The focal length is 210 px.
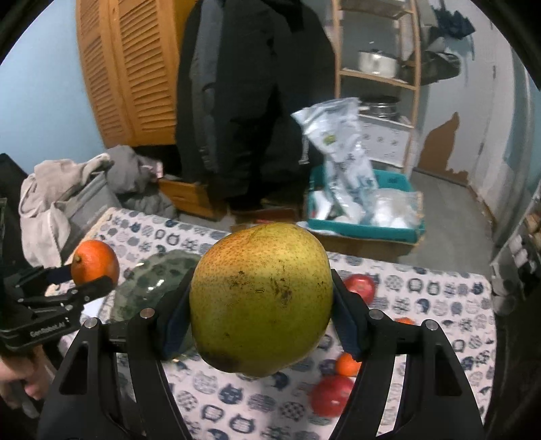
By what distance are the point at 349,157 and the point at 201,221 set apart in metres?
0.772

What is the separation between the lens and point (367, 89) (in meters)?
0.715

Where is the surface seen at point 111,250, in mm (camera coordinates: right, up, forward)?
(-159, -34, 178)

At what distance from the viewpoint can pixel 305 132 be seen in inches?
18.56

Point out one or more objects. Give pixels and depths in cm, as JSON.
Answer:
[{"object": "yellow-green pear", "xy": [261, 301], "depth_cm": 7.6}]

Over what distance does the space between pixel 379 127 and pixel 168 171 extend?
3.319 ft

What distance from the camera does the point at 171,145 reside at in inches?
38.43

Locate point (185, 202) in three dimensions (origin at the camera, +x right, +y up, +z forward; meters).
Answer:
(-0.384, 0.083, 1.004)

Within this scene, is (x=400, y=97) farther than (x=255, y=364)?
Yes

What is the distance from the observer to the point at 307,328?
78 mm

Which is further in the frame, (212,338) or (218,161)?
(218,161)

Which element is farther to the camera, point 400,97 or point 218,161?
point 400,97

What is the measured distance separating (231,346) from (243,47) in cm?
61.1

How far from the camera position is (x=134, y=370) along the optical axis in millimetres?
44

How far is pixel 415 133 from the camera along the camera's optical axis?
2.563 ft

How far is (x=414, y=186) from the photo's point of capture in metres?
1.176

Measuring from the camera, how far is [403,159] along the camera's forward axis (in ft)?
1.990

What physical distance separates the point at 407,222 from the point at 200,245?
0.547 metres
